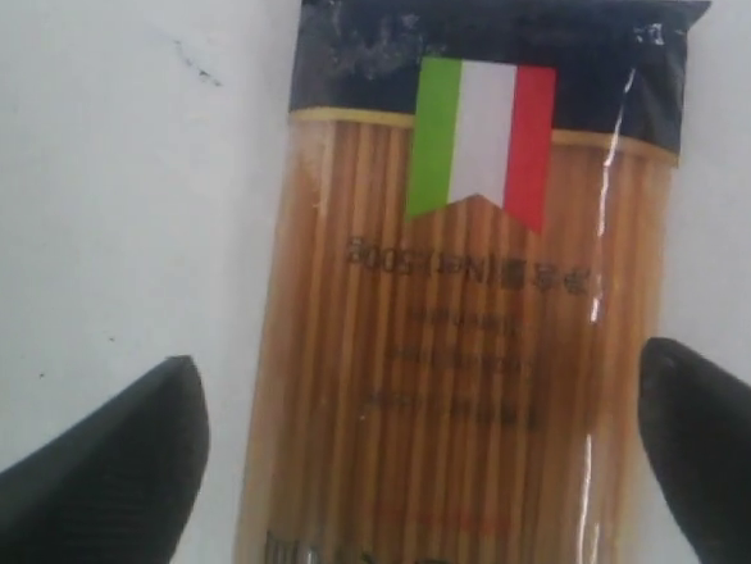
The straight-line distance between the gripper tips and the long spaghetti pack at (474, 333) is 0.8 in.
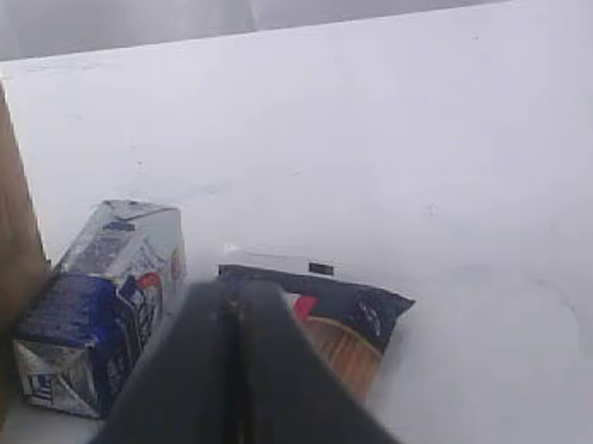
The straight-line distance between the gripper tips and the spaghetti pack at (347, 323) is 9.9 in.
